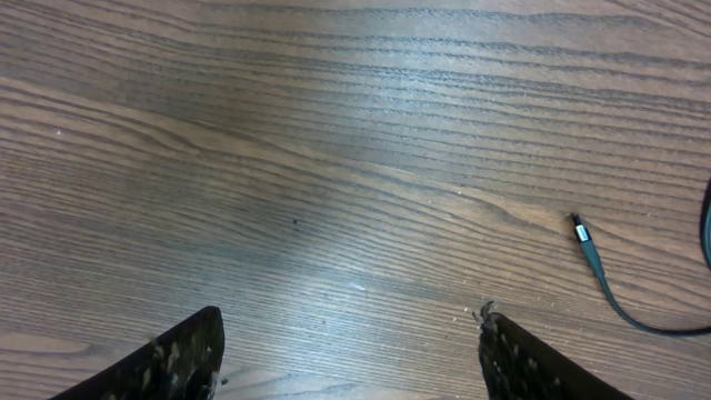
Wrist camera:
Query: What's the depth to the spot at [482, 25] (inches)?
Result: 7.7
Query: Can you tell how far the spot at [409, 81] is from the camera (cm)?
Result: 20.3
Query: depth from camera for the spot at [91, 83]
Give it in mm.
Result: 191
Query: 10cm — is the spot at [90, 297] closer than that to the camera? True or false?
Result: False.
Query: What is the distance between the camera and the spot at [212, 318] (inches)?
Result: 3.6
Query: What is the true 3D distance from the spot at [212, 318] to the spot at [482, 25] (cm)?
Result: 19.6
